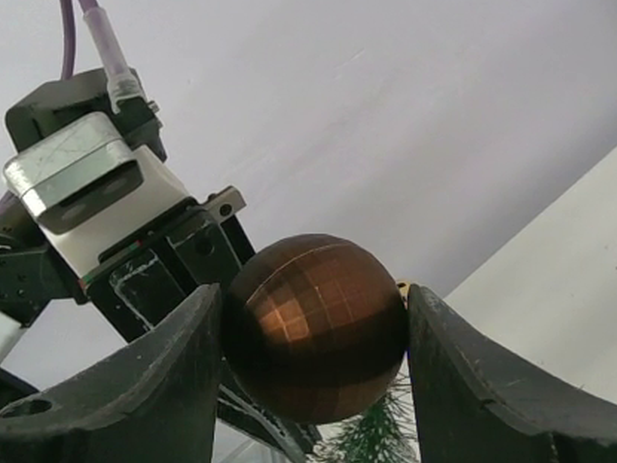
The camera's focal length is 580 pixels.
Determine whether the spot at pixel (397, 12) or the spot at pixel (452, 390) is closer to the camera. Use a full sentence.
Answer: Comparing the spot at pixel (397, 12) with the spot at pixel (452, 390), the nearer to the camera is the spot at pixel (452, 390).
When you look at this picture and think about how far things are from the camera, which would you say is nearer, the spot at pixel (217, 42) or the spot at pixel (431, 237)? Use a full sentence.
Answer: The nearer to the camera, of the spot at pixel (217, 42) and the spot at pixel (431, 237), is the spot at pixel (217, 42).
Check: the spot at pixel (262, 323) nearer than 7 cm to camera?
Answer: No.
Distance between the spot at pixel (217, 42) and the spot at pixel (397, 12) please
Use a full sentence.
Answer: The 3D distance between the spot at pixel (217, 42) and the spot at pixel (397, 12) comes to 23 cm.
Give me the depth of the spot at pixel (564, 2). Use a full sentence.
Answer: In camera coordinates, the spot at pixel (564, 2) has a depth of 75 cm.
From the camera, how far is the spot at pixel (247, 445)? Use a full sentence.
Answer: Looking through the camera, the spot at pixel (247, 445) is about 91 cm away.
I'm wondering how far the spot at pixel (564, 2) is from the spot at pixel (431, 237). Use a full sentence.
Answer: The Euclidean distance from the spot at pixel (431, 237) to the spot at pixel (564, 2) measures 36 cm.
